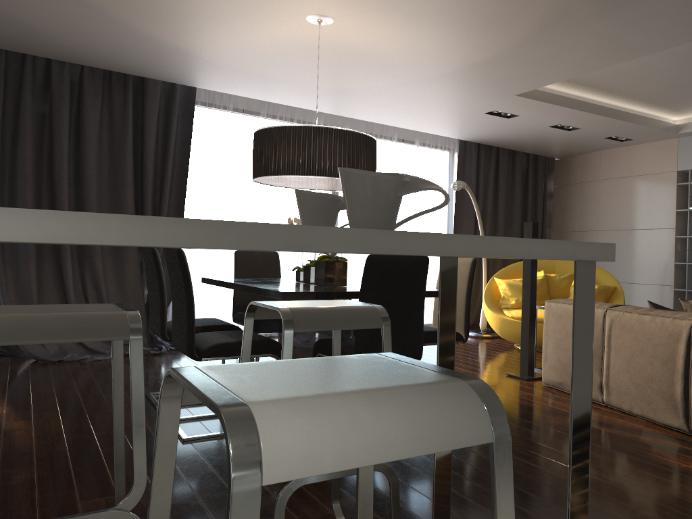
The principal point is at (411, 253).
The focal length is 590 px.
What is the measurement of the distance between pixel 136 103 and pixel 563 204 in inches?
232

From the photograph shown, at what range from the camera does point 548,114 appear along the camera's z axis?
6.27 meters

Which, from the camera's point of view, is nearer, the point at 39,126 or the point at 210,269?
the point at 39,126

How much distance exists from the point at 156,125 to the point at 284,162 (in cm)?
278

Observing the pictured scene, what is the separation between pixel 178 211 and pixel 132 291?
2.88 feet

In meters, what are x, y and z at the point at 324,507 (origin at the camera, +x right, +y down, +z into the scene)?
(-0.33, 0.96, 2.25)

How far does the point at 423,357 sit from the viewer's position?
568 cm

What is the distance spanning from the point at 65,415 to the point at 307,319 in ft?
8.08

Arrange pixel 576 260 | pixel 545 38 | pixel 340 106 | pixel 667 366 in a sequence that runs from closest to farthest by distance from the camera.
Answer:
pixel 576 260 < pixel 667 366 < pixel 545 38 < pixel 340 106

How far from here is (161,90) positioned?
5.75 meters

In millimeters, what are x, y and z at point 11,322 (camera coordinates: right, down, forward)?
(-886, 152, 1319)

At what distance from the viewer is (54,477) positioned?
245 cm

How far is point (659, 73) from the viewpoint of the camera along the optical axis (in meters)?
5.41

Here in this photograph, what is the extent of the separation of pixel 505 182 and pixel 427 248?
756 centimetres

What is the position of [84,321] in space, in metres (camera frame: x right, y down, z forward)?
(-0.77, 0.16, 1.39)

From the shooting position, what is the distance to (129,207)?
5.53 m

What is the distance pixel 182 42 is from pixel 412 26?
1.77 metres

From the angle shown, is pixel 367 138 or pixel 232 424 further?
pixel 367 138

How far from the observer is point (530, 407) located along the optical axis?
3.88 meters

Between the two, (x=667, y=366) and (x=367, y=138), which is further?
(x=367, y=138)

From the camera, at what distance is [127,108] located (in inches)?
215

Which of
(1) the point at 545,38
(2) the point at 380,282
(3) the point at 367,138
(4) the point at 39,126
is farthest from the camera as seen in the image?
(4) the point at 39,126

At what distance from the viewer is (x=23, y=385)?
404 centimetres
